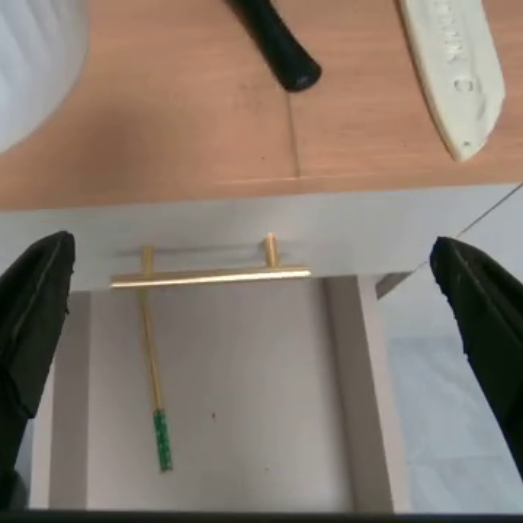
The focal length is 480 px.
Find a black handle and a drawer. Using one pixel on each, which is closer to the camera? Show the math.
Black handle: at (297, 70), depth ≈ 26.2 cm
Drawer: at (363, 233), depth ≈ 37.0 cm
Comparison: 26.2 < 37.0
Closer to the camera: black handle
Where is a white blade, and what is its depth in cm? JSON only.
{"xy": [453, 55], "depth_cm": 26.7}
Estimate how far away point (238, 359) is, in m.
0.62
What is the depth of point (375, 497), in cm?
49.8
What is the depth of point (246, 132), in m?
0.26
